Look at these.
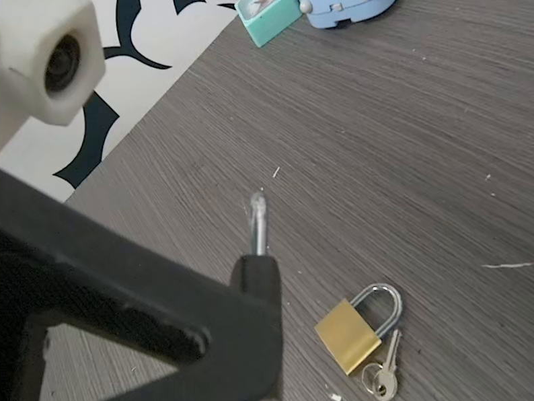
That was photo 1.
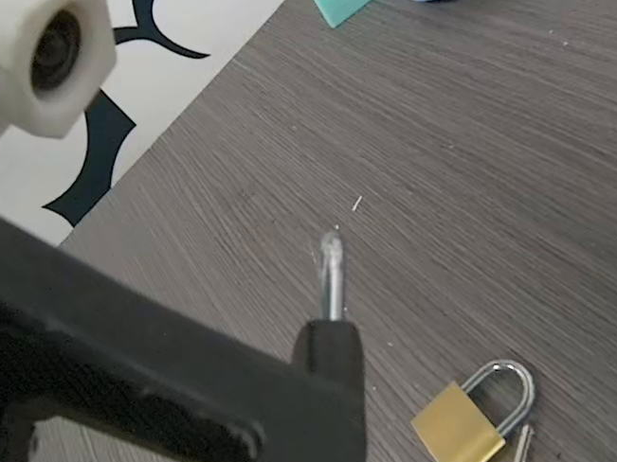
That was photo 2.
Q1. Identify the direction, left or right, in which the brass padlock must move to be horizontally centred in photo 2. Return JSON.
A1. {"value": "left"}

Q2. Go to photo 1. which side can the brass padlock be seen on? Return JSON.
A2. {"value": "right"}

